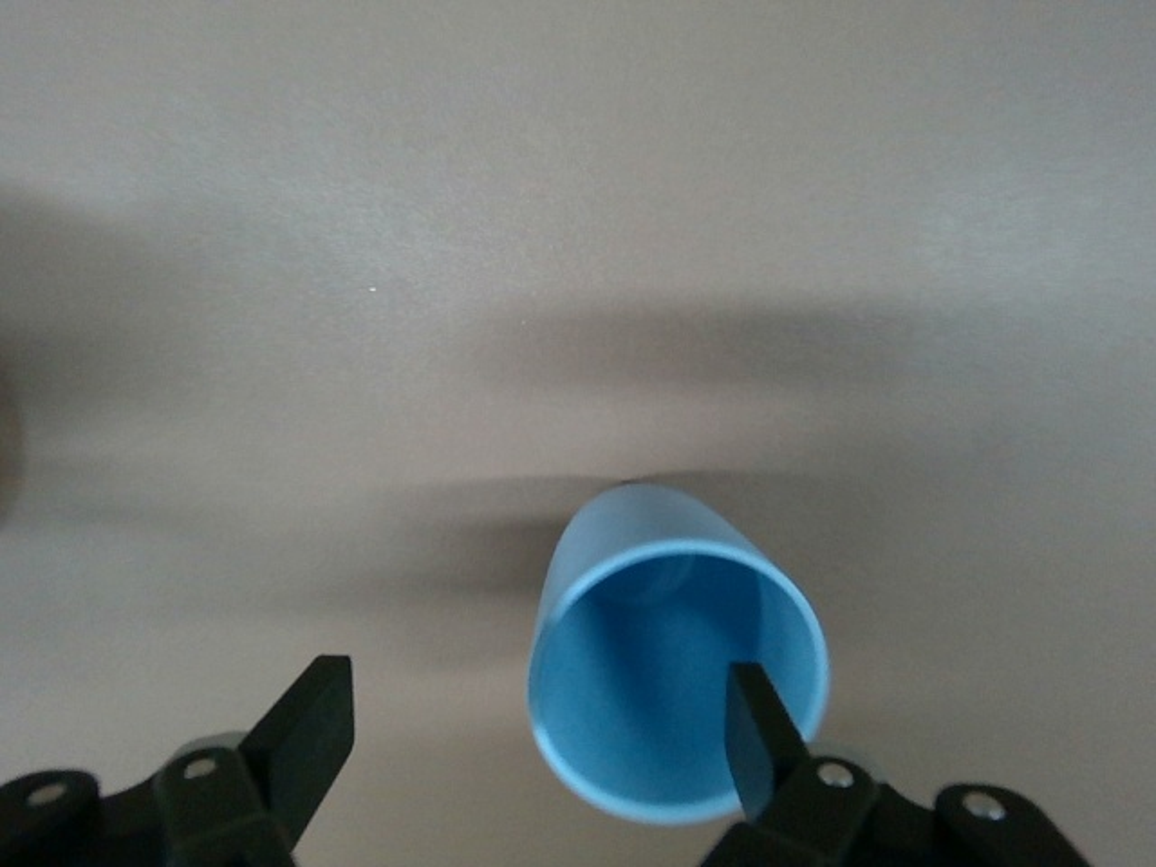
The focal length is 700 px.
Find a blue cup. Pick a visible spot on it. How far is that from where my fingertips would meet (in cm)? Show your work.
Where the fingertips would meet: at (539, 705), depth ≈ 16.4 cm
Blue cup: at (660, 596), depth ≈ 28.2 cm
Forward = object depth − fingertip depth = 28.2 − 16.4 = 11.8 cm
Right of the fingertips ≈ 4.1 cm
Down from the fingertips ≈ 0.1 cm
Total distance = √(forward² + right² + down²) = √(11.8² + 4.1² + 0.1²) = 12.5 cm
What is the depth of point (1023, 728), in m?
0.310
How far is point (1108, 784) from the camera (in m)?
0.318
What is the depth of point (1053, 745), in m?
0.313
